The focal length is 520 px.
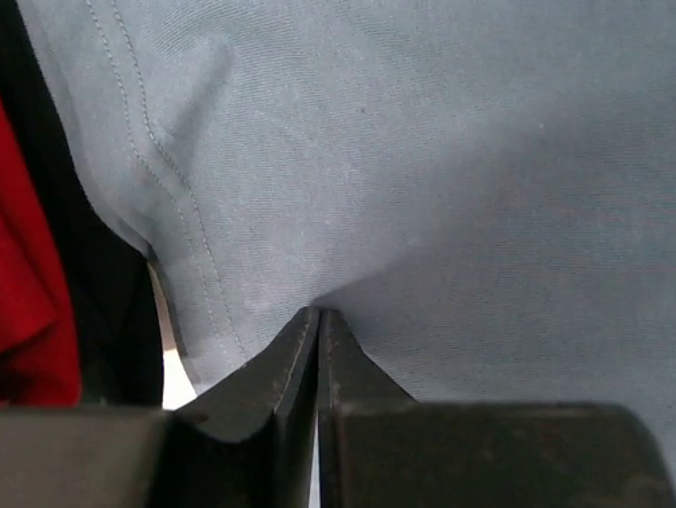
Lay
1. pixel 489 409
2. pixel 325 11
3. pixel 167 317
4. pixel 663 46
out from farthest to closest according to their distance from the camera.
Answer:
pixel 167 317 > pixel 325 11 > pixel 663 46 > pixel 489 409

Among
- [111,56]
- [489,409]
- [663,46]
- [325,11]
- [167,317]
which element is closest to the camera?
[489,409]

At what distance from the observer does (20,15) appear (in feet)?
0.45

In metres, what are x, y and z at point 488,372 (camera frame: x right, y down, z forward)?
(0.039, 0.030, 0.134)

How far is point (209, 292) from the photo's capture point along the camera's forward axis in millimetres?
156

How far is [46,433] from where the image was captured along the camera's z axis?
0.110 ft

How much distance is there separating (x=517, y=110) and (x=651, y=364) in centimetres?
6.5

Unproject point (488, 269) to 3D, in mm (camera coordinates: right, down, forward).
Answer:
(36, 4, 125)

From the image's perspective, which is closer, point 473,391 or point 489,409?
point 489,409

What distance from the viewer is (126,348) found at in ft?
0.50

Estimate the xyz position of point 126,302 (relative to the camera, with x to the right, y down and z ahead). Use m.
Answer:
(-0.063, 0.014, 0.155)

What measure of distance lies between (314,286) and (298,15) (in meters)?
0.07

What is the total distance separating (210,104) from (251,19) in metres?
0.02

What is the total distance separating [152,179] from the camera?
0.465 ft

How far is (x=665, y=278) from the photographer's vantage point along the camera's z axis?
0.11 metres

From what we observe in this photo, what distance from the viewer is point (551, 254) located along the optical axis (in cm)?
11.9

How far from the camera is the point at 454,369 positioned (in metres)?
0.14

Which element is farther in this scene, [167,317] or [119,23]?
[167,317]

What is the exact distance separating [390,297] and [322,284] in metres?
0.02

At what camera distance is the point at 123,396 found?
0.493 feet

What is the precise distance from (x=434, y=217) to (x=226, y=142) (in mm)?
56
